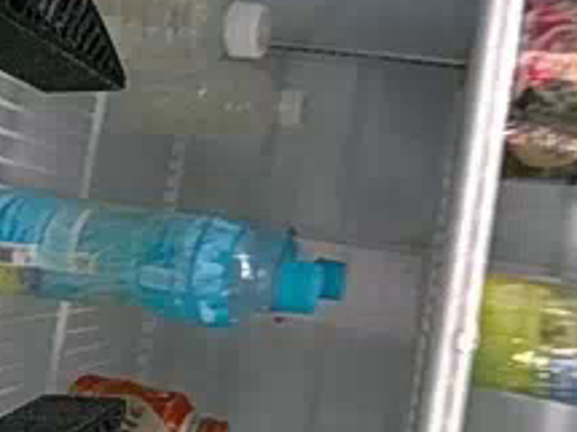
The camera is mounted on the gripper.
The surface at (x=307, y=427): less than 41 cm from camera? no
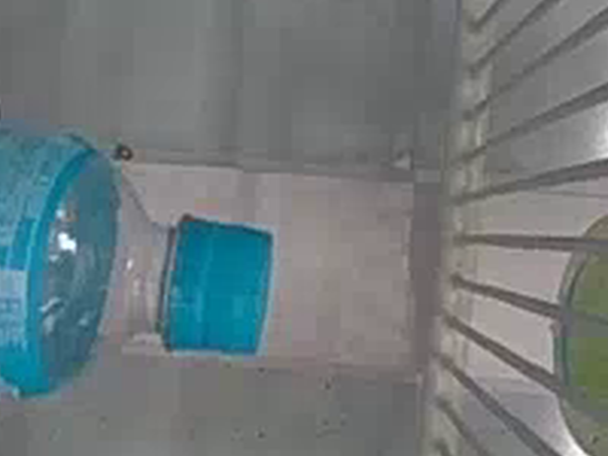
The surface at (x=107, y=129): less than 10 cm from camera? no
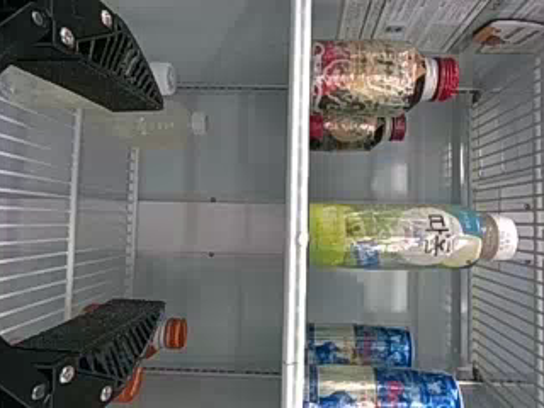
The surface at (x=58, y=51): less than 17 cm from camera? yes
